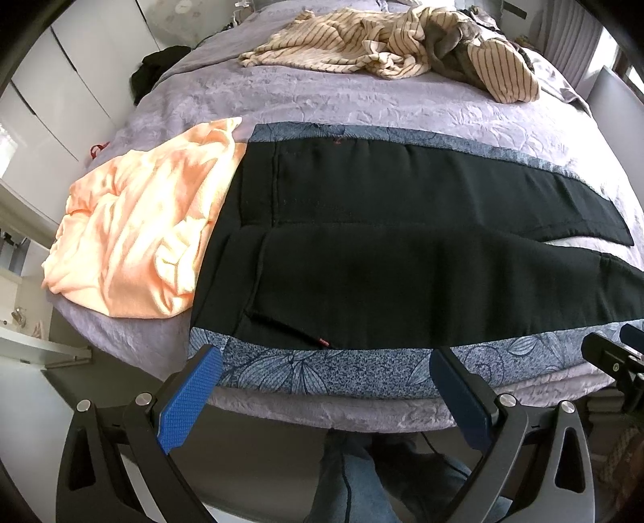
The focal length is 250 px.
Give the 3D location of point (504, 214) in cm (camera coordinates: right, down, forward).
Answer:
(24.1, -8.1, 26.2)

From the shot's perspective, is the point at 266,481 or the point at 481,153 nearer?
the point at 481,153

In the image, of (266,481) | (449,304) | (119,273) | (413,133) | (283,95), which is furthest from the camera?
(266,481)

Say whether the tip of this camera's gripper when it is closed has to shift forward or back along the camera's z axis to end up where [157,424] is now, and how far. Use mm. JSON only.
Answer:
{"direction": "back", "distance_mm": 76}

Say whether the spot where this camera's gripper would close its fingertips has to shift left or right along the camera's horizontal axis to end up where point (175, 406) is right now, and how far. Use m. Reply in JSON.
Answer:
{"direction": "left", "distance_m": 0.051}

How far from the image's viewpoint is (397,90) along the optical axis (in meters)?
0.370

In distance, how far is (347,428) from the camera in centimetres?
22.9

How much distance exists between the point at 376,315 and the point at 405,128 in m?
0.288

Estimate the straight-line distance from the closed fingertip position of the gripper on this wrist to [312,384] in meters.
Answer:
0.089

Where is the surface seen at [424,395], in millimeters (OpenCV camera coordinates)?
(92, 111, 195)

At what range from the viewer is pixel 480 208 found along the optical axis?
0.266 meters

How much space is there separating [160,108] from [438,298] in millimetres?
764

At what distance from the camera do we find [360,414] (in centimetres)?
21.9

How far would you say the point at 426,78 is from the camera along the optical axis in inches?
15.72

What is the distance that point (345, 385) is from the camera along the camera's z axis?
0.645ft

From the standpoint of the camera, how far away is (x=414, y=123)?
0.336 metres

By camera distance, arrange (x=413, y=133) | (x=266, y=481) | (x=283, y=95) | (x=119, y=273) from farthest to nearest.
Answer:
(x=266, y=481) > (x=283, y=95) > (x=413, y=133) > (x=119, y=273)

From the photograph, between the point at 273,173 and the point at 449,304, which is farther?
the point at 273,173

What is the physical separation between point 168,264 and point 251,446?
0.827m

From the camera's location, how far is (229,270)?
24.9 cm

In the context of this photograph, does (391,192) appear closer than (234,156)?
Yes

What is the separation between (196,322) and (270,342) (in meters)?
0.078

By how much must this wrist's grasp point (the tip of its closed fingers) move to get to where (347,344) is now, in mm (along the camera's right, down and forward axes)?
(22, 28, 88)

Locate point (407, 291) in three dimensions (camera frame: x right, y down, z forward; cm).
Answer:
(7.8, 1.6, 22.4)

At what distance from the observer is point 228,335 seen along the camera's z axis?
219mm

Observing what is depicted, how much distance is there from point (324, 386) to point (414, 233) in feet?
0.545

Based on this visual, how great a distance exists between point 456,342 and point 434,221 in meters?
0.136
